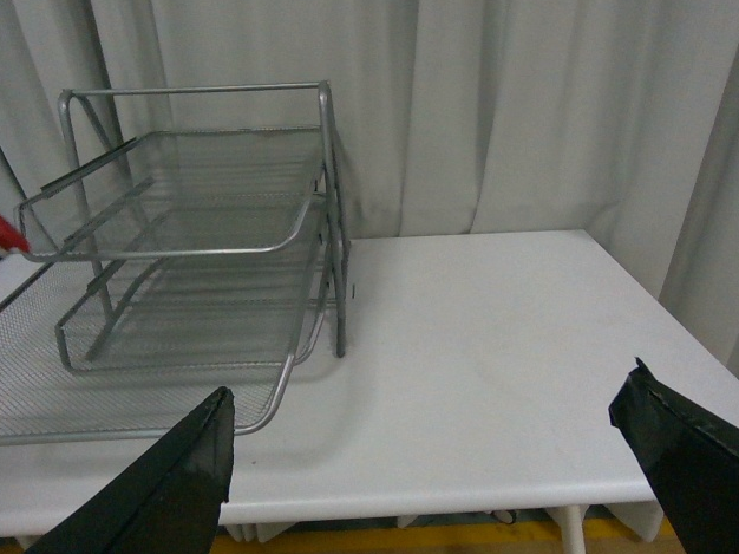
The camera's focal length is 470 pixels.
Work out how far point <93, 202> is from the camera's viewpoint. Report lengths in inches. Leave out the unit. 21
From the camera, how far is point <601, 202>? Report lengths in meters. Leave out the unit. 0.75
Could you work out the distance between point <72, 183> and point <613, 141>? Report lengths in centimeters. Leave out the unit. 71
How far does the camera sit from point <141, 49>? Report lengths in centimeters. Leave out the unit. 60
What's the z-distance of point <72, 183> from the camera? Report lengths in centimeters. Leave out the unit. 48
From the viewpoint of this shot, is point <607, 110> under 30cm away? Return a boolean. False
